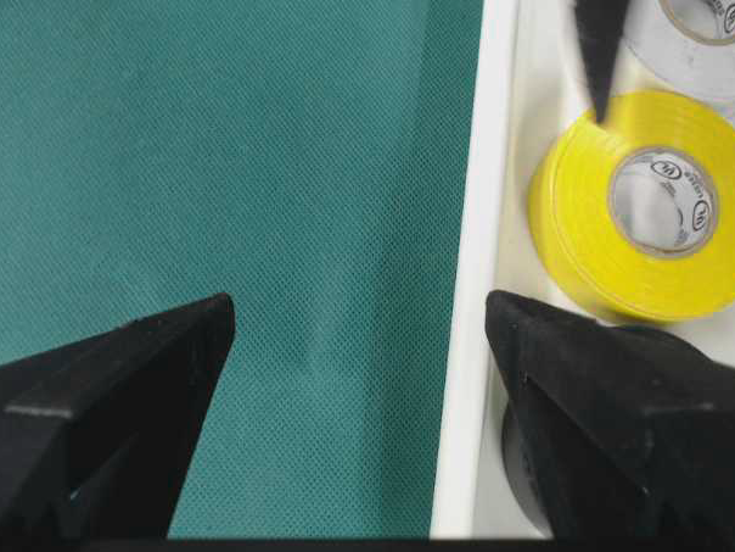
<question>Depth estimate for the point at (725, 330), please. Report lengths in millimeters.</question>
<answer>It's roughly 263mm from the lens.</answer>
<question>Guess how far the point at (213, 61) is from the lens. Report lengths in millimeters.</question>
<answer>It's roughly 255mm from the lens.</answer>
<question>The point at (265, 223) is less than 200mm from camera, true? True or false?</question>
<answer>false</answer>
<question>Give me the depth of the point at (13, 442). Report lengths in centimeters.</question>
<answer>It's roughly 8.2cm from the lens.</answer>
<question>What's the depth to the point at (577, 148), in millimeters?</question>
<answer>240mm or so.</answer>
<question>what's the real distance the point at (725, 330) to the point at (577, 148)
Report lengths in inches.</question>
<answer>I'd say 3.2in.</answer>
